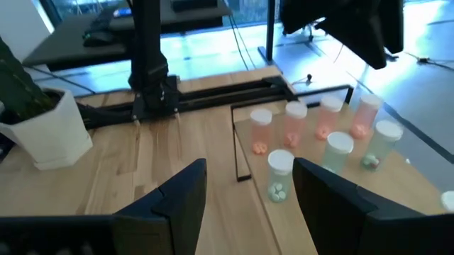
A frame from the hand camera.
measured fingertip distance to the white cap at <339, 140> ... 0.169 metres
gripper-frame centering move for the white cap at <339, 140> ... right by 0.104 metres, down by 0.042 metres
